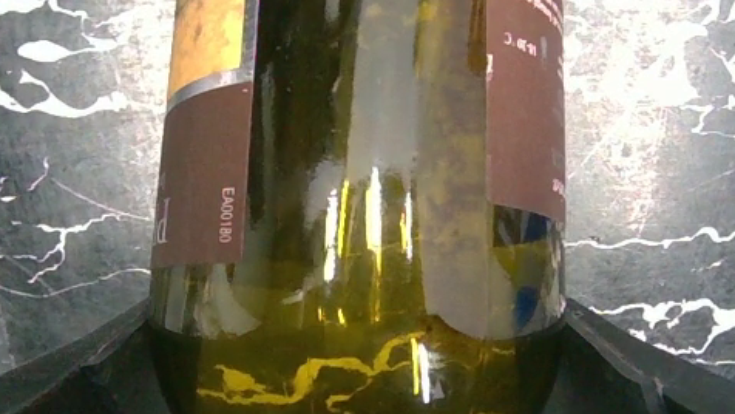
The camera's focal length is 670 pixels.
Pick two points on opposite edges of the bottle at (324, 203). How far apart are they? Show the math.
Physical span ≈ 6.6 cm
Endpoints: (156, 203), (564, 203)
Span in the image = 564 − 156 = 408 px
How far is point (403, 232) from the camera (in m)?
0.093
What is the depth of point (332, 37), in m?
0.096
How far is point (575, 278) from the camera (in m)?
0.250
